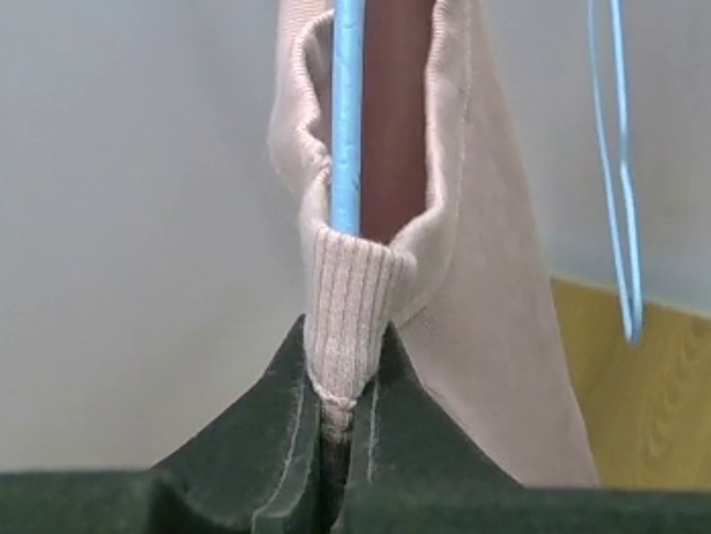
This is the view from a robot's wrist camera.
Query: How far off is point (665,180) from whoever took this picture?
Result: Depth: 70.8cm.
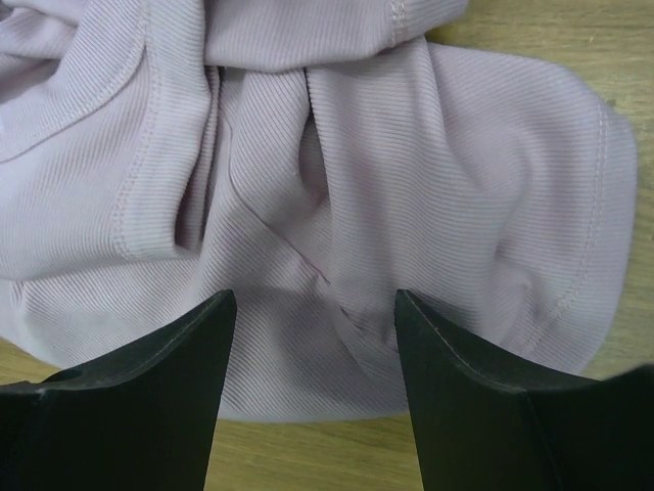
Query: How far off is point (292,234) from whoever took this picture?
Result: Depth: 15.6cm.
